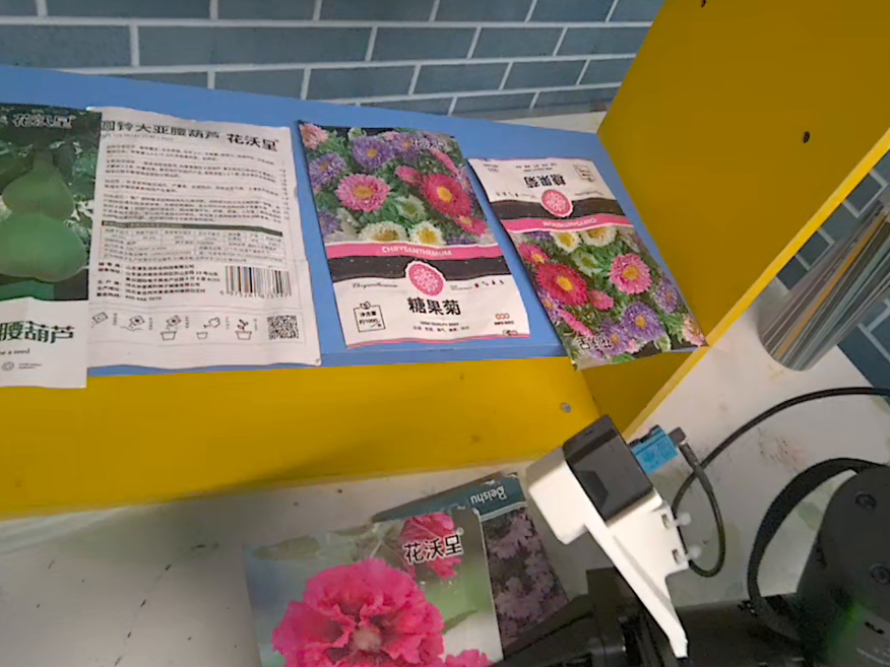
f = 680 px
Input: If this photo were placed immediately to the left of another photo, would the white printed packet at x=194, y=237 be closer to the join than to this photo's outer edge? Format: JSON
Output: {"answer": "no"}
Input: Suppose the picture is mirrored top-to-bottom. Is the upside-down flower packet at x=587, y=262 then to the right or left of the white printed packet at x=194, y=237? Format: JSON
Output: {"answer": "right"}
Input: Looking through the back of a transparency of this image, is the mixed-flower packet at x=415, y=237 on the right or left of the upside-down flower packet at x=587, y=262? Format: JSON
Output: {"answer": "right"}
